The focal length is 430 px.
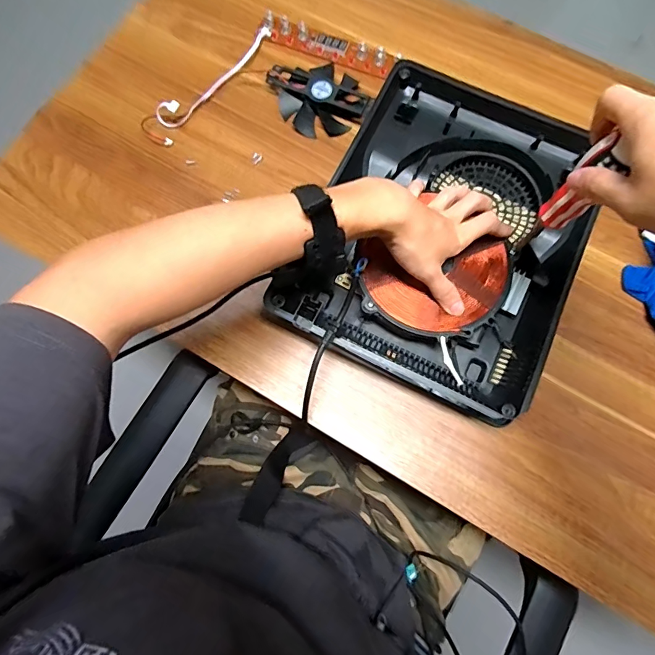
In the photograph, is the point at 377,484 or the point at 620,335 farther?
the point at 377,484

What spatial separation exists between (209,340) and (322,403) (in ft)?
0.468

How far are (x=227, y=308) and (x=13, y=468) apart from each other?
272 millimetres

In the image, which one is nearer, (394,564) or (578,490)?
(578,490)

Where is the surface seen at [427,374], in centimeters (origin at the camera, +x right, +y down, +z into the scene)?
(10.7, 5.1, 46.4)

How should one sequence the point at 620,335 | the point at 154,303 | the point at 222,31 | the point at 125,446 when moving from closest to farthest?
the point at 154,303, the point at 620,335, the point at 125,446, the point at 222,31

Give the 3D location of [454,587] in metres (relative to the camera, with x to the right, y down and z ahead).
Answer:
(0.168, 0.345, 0.575)

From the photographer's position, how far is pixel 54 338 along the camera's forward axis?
0.850ft

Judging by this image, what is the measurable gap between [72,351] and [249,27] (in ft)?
1.891

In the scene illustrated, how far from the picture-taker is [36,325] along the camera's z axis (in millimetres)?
256

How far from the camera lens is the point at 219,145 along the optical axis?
1.795 feet

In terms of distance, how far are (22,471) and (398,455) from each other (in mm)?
323

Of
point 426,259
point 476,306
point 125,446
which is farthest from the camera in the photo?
point 125,446

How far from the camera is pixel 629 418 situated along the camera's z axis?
0.458 m

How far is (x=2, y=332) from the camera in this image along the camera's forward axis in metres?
0.252

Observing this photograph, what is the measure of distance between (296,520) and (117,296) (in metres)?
0.383

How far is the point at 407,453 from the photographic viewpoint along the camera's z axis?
1.472 ft

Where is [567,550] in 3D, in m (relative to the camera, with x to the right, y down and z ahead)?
(0.237, 0.220, 0.428)

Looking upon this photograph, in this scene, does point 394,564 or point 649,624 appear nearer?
point 649,624

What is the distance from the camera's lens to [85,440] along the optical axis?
280 millimetres

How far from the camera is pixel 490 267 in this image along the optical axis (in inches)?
17.47

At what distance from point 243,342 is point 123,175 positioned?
26.6 centimetres

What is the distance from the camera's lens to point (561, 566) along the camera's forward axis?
0.423m
